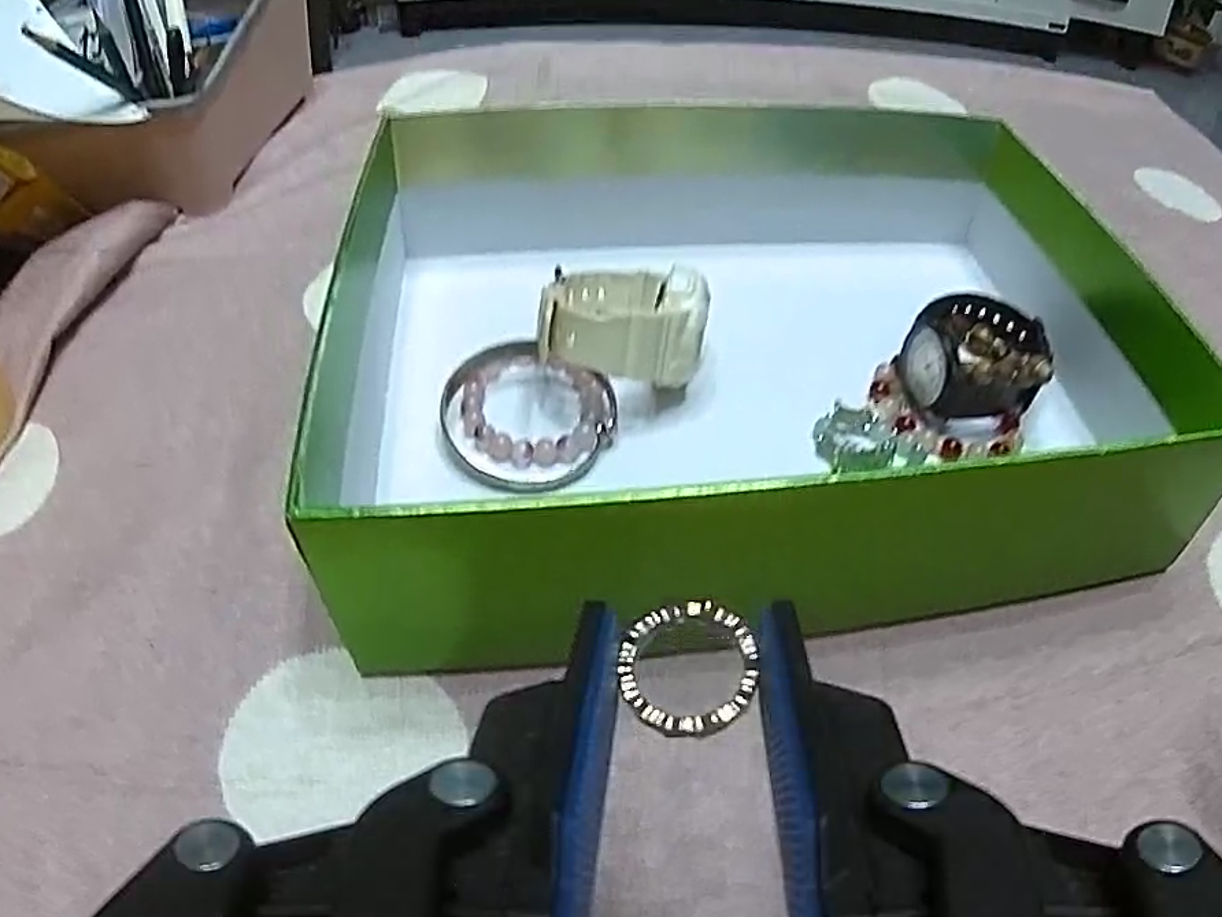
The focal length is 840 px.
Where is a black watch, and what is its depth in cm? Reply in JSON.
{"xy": [961, 380], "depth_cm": 29.0}
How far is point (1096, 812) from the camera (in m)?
0.202
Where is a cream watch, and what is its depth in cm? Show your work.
Pixel: (626, 325)
Edges: (541, 307), (703, 332)
Size in pixels = sqrt((703 - 541)**2 + (332 - 307)**2) = 164 px
True size ~ 5.5 cm
Distance = focal length * true size / size in pixels = 840 * 5.5 / 164 = 28.2 cm
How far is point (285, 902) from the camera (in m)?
0.067
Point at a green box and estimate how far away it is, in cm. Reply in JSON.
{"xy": [428, 584], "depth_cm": 19.1}
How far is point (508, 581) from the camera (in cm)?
19.4
